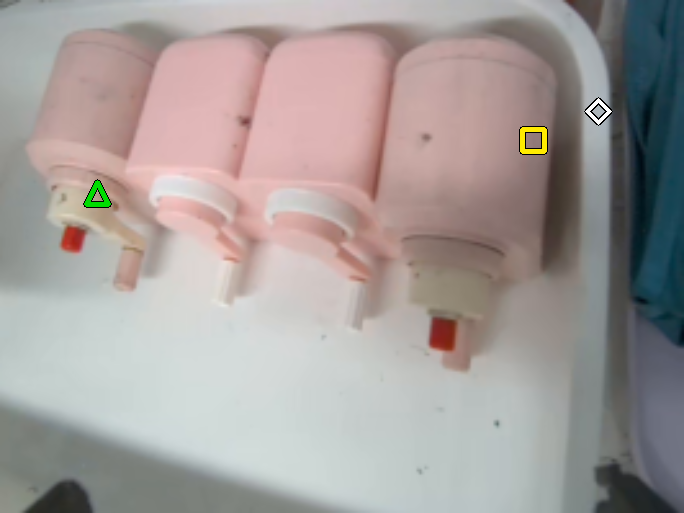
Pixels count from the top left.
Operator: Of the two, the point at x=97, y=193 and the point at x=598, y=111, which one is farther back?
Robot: point at x=97, y=193
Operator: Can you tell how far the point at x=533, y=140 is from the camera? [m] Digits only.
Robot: 0.160
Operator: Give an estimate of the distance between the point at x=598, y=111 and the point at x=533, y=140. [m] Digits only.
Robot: 0.028
